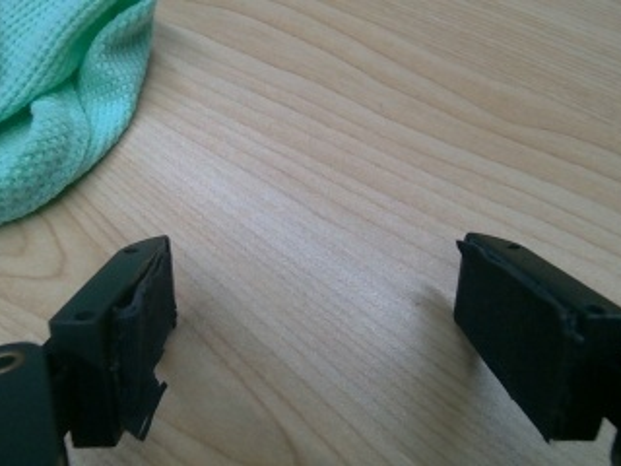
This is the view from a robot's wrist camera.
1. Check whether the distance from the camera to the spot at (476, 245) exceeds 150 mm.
No
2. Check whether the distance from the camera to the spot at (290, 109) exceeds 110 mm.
Yes
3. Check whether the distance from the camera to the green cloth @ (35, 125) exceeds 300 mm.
No
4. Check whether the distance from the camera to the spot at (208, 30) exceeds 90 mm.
Yes
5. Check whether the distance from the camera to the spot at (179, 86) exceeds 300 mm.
No
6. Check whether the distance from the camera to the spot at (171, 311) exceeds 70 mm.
Yes
